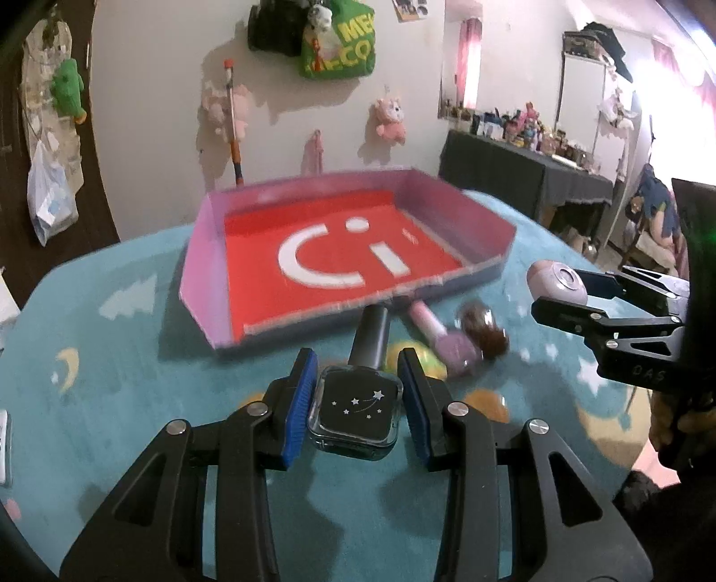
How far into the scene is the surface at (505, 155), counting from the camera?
Approx. 105.1 cm.
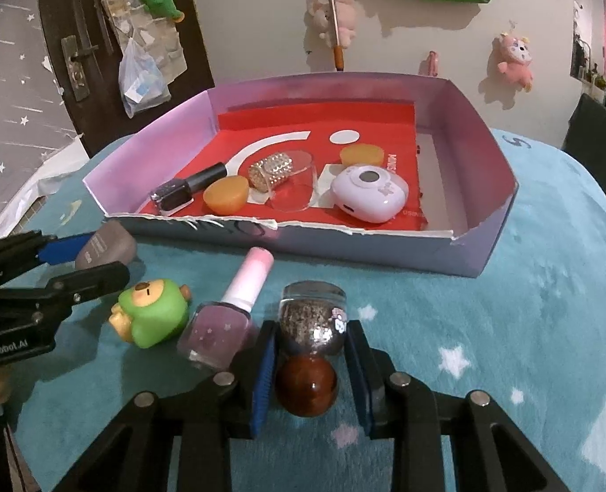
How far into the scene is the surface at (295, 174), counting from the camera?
Approx. 18.3 cm.
